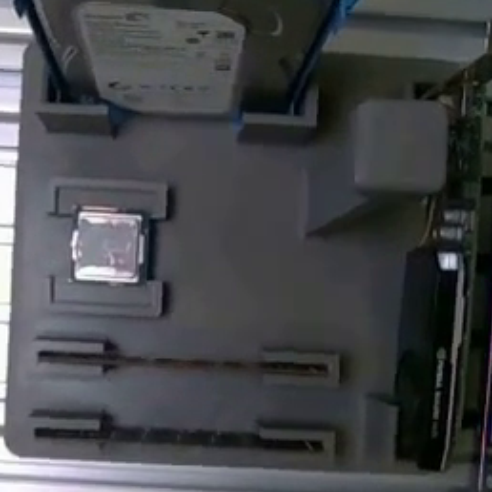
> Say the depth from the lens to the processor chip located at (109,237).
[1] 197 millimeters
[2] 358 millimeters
2
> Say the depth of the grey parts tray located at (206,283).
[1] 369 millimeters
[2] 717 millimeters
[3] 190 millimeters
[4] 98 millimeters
1
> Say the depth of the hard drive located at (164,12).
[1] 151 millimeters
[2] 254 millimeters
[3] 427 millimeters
2
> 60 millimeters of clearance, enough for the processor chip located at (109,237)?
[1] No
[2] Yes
2
